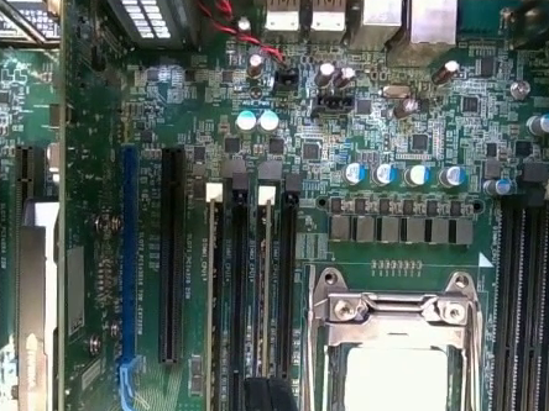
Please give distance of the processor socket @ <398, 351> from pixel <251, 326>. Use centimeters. 6.3 cm
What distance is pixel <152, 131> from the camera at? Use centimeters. 20.7 cm
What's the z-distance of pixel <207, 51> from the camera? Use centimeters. 21.0 cm
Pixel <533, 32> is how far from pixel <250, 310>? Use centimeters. 15.9 cm
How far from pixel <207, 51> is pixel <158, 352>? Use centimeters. 13.1 cm
